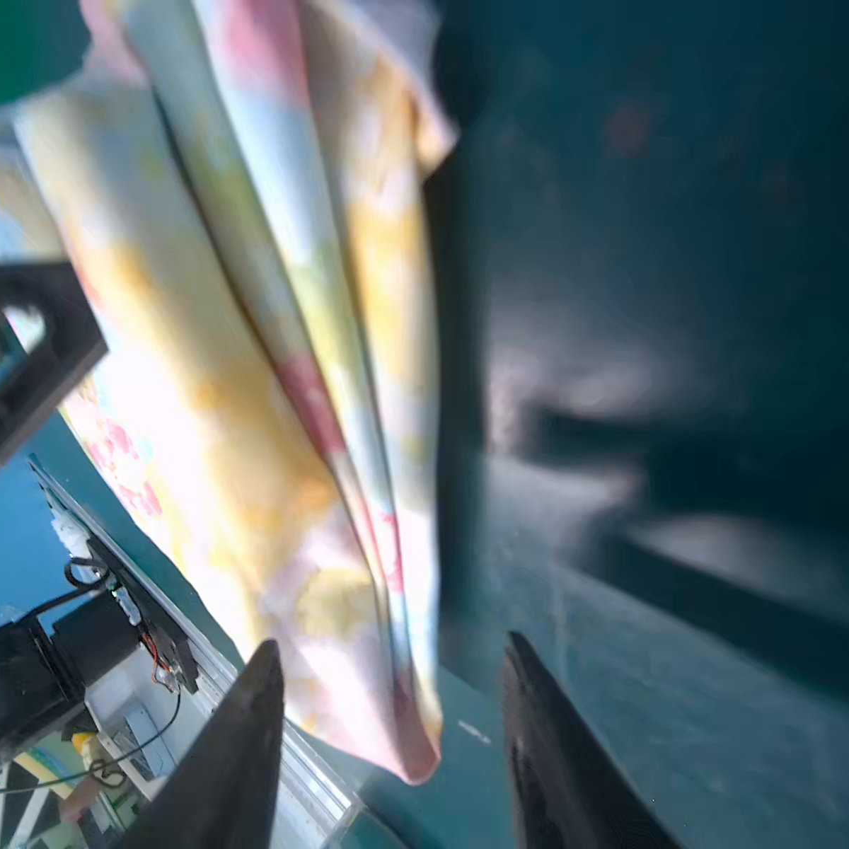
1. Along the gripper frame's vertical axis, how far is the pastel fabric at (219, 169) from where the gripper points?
0.083 m up
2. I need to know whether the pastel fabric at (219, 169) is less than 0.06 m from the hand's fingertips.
No
